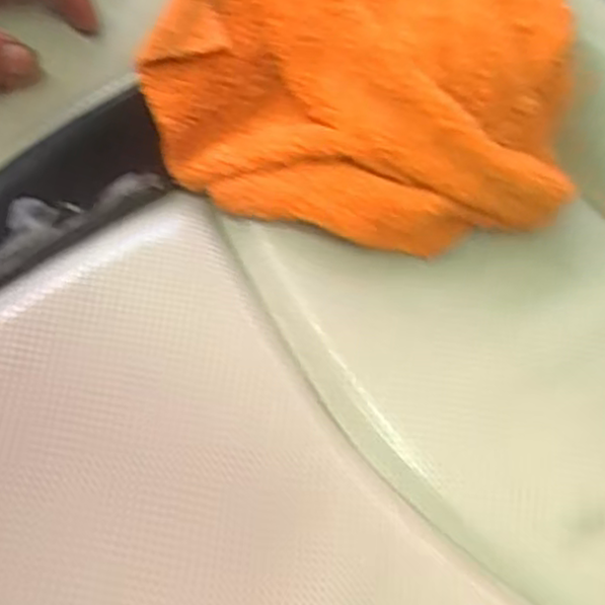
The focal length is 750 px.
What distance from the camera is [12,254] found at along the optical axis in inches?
13.02

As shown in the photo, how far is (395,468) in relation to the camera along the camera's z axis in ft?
1.166

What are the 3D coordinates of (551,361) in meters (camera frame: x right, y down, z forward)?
(0.118, 0.028, 0.370)

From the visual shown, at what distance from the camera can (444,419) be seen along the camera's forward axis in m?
0.359

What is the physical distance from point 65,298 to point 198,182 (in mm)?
86

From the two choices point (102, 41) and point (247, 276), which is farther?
point (247, 276)

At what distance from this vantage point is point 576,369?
0.374m

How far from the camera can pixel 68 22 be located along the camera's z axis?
337 millimetres

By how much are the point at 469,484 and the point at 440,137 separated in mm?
160

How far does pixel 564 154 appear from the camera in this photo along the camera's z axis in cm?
37.9

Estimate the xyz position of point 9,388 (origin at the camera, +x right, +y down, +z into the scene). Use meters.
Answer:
(-0.139, 0.041, 0.345)

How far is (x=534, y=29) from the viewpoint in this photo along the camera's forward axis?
35.9 centimetres

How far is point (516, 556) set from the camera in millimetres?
345

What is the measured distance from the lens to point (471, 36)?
1.135 ft

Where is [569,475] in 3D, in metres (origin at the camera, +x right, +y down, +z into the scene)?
(0.122, 0.080, 0.359)

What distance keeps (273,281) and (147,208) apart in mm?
73

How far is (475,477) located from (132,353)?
6.76 inches

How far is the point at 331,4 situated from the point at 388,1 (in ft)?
0.089

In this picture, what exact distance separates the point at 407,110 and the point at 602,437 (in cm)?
17.9
